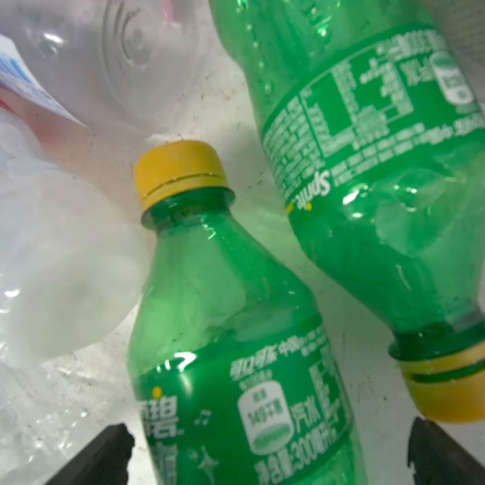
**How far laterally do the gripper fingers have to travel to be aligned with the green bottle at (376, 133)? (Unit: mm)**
right 25 millimetres

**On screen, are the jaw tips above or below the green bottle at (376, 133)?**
below

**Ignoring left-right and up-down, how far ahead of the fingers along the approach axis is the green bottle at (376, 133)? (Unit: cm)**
approx. 1.9 centimetres

